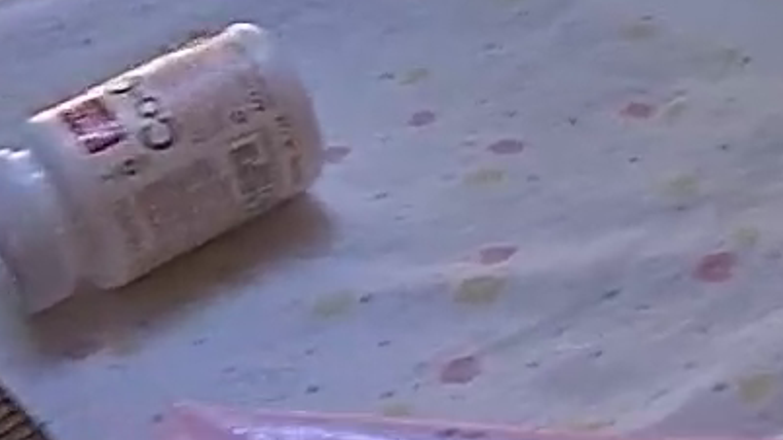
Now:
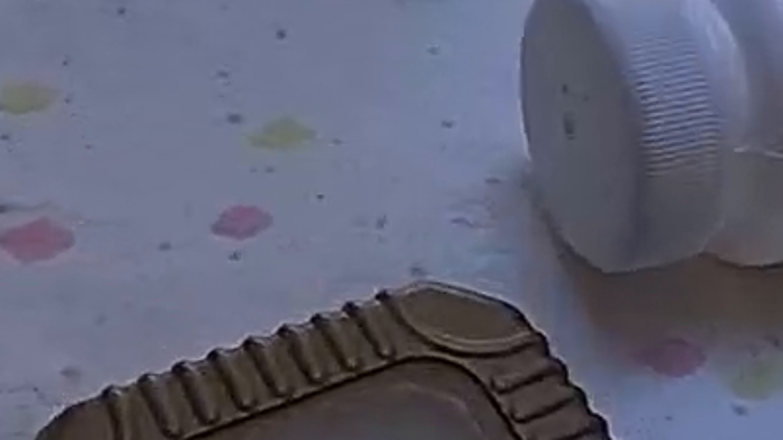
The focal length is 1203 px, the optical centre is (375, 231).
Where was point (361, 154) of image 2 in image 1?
out of view
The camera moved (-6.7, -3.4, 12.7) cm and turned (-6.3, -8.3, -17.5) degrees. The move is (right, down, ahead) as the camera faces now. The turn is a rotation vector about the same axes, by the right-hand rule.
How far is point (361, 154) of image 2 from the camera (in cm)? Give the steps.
Same point in image 1: out of view, so can't triangulate
Depth by eye ~ 17.0 cm
